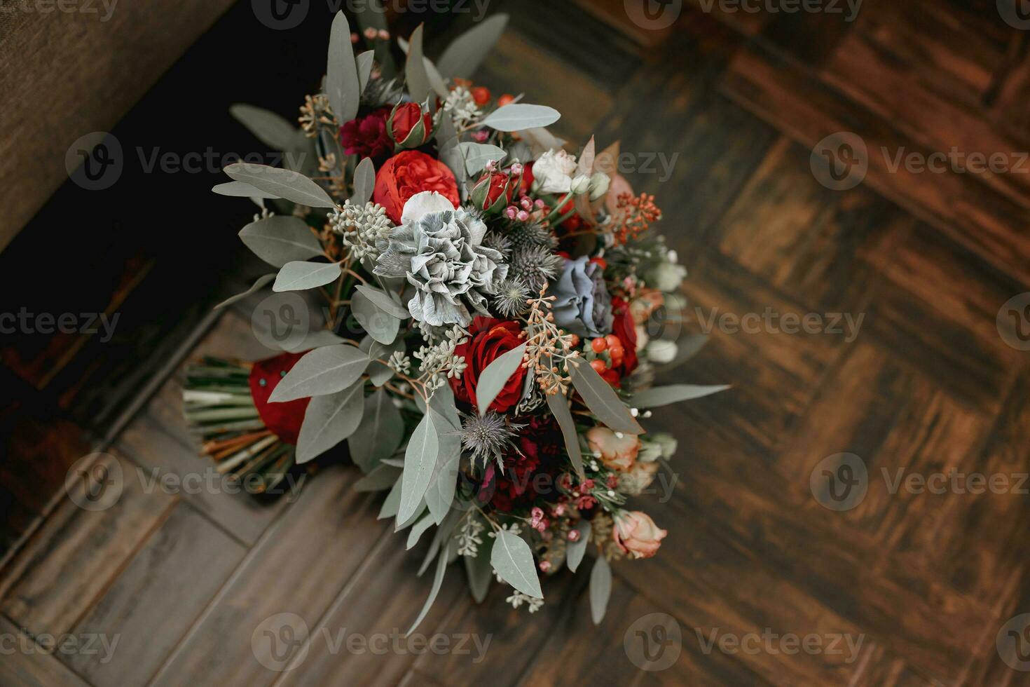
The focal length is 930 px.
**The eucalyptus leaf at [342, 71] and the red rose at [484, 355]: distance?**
0.225 meters

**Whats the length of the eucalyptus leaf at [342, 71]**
0.075 meters

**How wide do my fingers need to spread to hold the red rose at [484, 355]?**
0.057 meters

